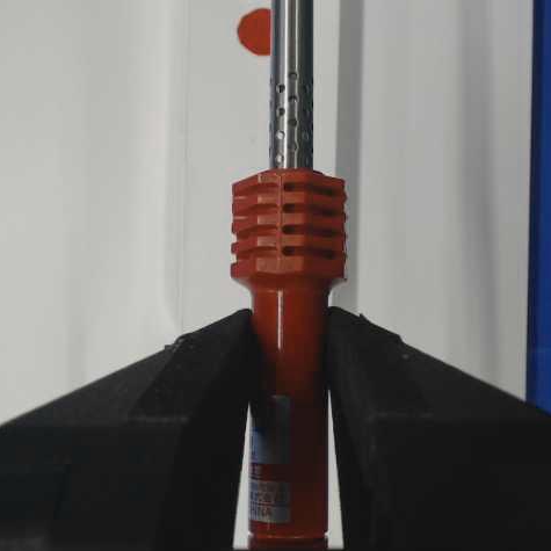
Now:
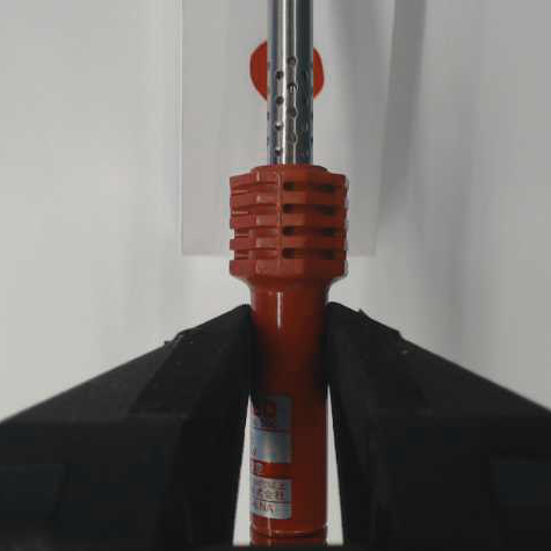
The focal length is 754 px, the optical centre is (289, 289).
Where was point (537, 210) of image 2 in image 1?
[471, 272]
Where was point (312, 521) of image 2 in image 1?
moved
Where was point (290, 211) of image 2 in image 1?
moved
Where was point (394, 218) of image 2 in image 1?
[356, 280]
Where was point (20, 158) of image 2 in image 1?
[58, 234]
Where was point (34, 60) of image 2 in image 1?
[73, 159]
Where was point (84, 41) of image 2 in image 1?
[111, 144]
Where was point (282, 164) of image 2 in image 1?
moved
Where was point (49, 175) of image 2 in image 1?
[80, 247]
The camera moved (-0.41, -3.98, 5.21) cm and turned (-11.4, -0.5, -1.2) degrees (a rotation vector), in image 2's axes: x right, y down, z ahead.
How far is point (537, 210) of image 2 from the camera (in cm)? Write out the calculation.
In image 1: (471, 272)
Lens distortion: small
Corrected for the turn = (471, 272) rotated by (11.4, 0.5, 1.2) degrees = (484, 123)
Shift in y = 123 − 210 = -87 px
Pixels from centre = 123 − 289 = -166 px
Depth = (focal length × move down − pixels from centre × move ahead) / shift = (754 × (-3.98) − (-166) × 5.21) / (-87) = (-3000.92 − (-864.86)) / (-87) = -2136.06 / (-87) = 24.6 cm
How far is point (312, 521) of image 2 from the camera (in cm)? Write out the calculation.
In image 1: it moved, so can't triangulate
Estimated depth ≈ 15.3 cm
